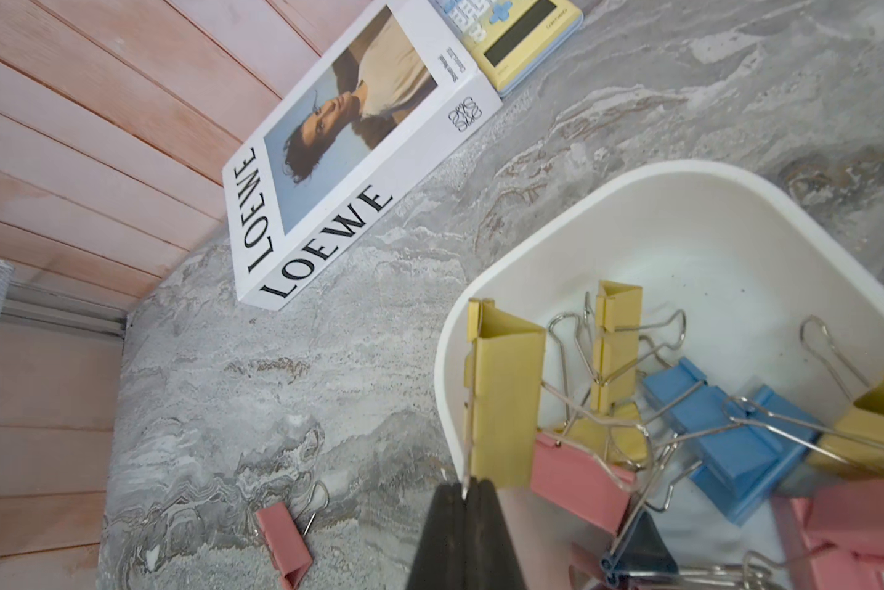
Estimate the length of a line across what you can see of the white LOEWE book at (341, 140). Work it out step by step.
Actual size ~ 26.1 cm
Edge pixels: (231, 244), (454, 36)
Apparent size = sqrt((454 - 231)**2 + (244 - 36)**2) = 305 px
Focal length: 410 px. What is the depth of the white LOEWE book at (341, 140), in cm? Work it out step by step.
Depth = focal length * actual size / apparent size = 410 * 26.1 / 305 = 35.1 cm
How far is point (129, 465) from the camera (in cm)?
43.6
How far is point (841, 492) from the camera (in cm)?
14.6
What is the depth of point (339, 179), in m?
0.33
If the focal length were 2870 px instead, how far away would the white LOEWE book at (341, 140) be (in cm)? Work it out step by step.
Depth = focal length * actual size / apparent size = 2870 * 26.1 / 305 = 245.6 cm
